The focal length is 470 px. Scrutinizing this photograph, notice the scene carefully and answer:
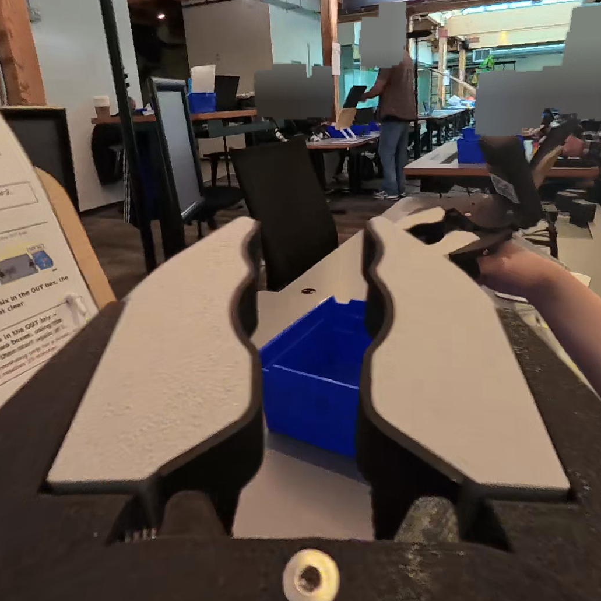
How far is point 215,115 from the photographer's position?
241.9 centimetres

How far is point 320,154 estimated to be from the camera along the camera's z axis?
4.625m

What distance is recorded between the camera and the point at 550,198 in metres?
1.784

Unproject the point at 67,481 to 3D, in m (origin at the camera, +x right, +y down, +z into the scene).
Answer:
(-0.030, 0.023, 0.066)

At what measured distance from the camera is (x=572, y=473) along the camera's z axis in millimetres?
66

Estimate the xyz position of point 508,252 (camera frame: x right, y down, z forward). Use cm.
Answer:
(22.3, -5.6, 48.7)

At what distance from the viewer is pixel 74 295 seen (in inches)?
18.21

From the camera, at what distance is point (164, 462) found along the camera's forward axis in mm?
68

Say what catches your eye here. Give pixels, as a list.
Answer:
- blue bin (313, 371)

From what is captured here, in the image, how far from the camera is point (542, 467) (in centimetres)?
6.7

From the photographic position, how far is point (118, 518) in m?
0.063
